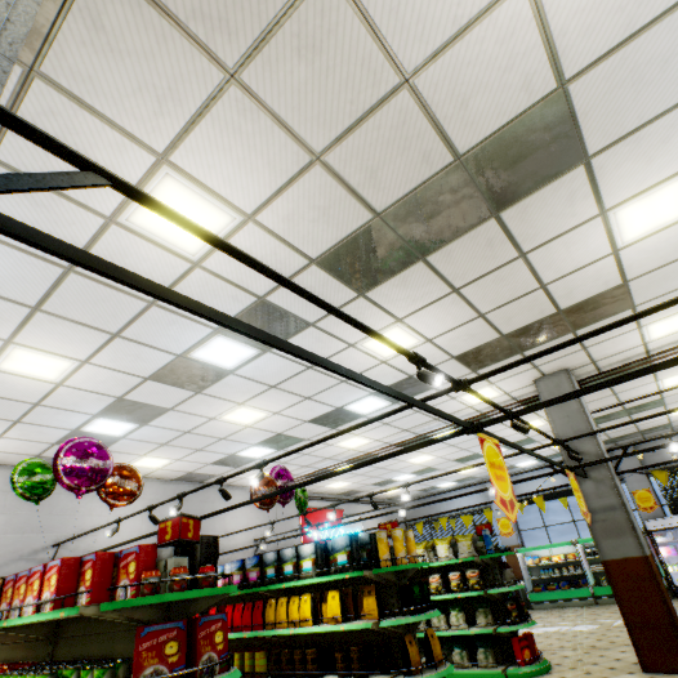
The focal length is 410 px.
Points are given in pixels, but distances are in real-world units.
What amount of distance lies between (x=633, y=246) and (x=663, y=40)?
2587 millimetres

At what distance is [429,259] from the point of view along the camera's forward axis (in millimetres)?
4871

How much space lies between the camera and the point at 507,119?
3.50 metres

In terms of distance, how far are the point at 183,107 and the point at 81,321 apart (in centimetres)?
313

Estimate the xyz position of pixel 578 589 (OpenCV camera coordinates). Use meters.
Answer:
(8.34, 8.76, 13.61)

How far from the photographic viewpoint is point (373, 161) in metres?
3.69

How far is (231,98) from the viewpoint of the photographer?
10.3 ft

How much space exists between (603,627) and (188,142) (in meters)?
13.2

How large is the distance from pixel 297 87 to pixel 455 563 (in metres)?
8.76

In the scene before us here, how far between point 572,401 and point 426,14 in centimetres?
719

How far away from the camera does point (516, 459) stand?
1501cm

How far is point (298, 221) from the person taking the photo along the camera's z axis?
4.15 m

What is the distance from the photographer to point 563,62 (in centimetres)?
317

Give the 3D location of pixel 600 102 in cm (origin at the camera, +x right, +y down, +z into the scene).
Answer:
(214, -192, 347)

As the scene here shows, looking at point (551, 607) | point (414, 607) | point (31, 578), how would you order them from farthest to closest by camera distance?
point (551, 607), point (414, 607), point (31, 578)

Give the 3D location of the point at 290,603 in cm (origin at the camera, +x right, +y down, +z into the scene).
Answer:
(-70, 390, 582)

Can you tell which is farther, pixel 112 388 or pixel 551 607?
pixel 551 607

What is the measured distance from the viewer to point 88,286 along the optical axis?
180 inches

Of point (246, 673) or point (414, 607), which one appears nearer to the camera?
point (414, 607)

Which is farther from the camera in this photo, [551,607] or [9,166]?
[551,607]

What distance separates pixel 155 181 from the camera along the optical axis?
11.8ft

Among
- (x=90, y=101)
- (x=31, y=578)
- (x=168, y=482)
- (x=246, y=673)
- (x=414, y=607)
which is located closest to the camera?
(x=90, y=101)

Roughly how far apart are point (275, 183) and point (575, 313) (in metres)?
5.05
